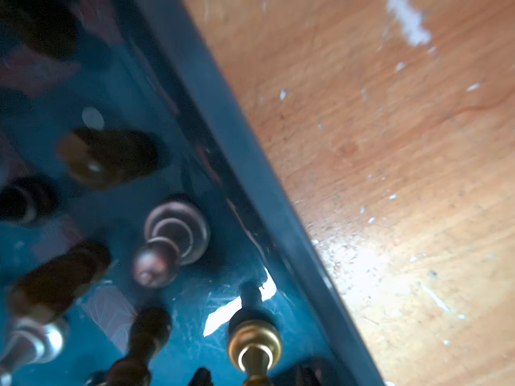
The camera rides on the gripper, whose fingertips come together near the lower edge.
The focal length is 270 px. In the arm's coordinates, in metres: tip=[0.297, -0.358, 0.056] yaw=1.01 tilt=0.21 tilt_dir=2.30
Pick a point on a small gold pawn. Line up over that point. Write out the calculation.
Small gold pawn: pixel (254, 348)
Going straight down, the gripper lands at: (246, 334)
Error right in the image ~ 0.003 m
Error up in the image ~ -0.005 m
Image right, in the arm's axes = (cos(yaw), sin(yaw)) = (cos(1.01), sin(1.01)) = (0.532, 0.847)
Image up, in the arm's axes = (-sin(yaw), cos(yaw)) = (-0.847, 0.532)
Move = error right * image right + error up * image up = 0.003 * (0.532, 0.847) + (-0.005) * (-0.847, 0.532) = (0.006, 0.000) m
Target = tip + move = (0.297, -0.358) + (0.006, 0.000) = (0.303, -0.358) m
Length of the move = sqrt(0.006**2 + 0.000**2) = 0.006 m
Already lined up (within 0.02 m)? 0.006 < 0.02, so yes
